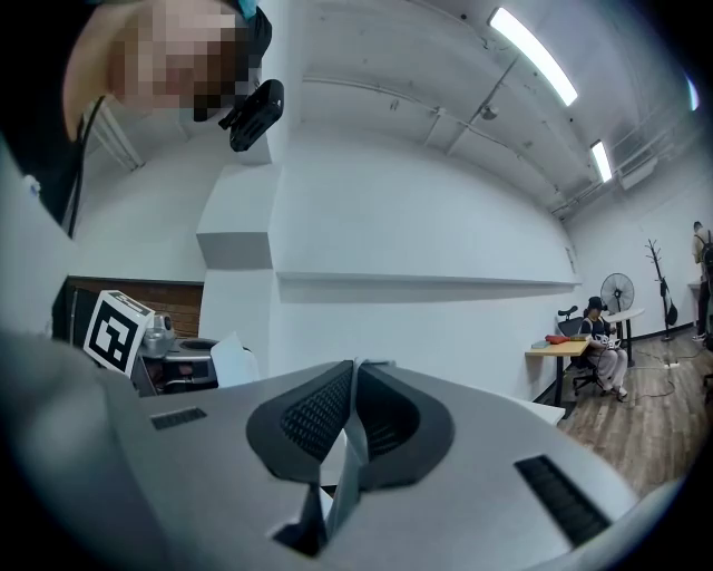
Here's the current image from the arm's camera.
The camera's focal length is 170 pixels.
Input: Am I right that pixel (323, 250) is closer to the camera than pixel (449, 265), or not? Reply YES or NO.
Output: YES
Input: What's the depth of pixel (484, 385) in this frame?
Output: Around 1.087m.
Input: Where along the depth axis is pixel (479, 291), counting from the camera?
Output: Maybe 1.294m.
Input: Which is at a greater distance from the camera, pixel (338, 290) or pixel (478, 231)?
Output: pixel (478, 231)
